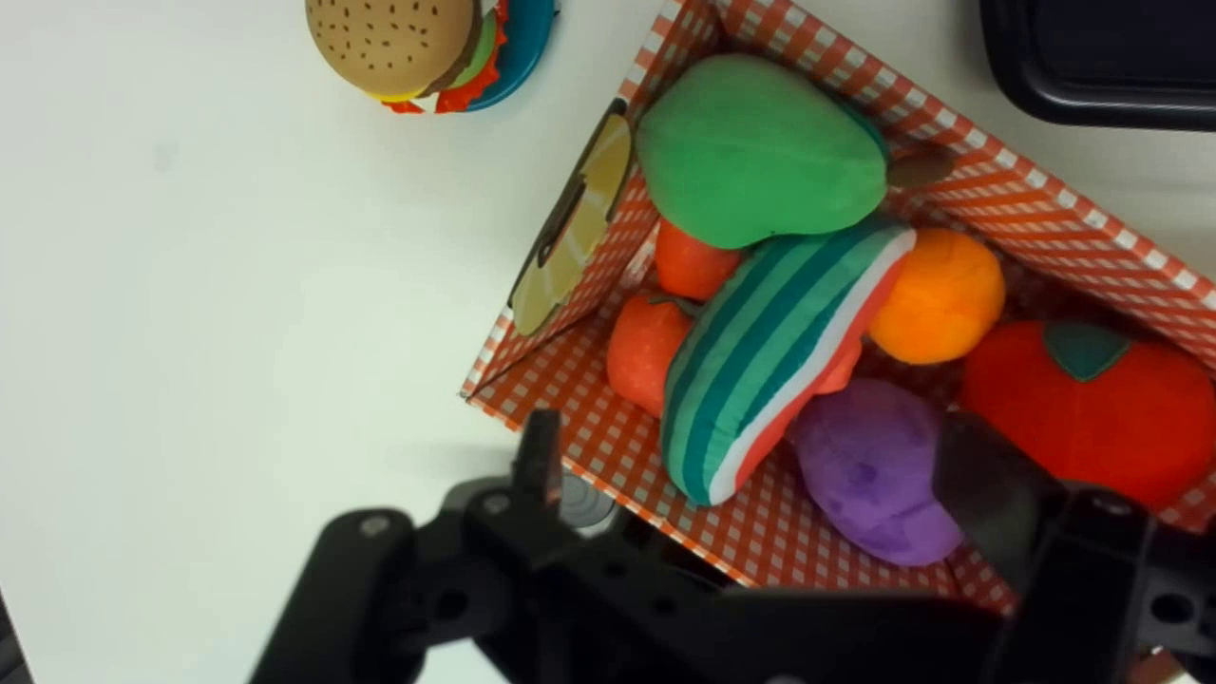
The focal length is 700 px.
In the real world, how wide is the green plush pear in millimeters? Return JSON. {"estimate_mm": 74}
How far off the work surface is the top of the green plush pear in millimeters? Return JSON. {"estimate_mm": 100}
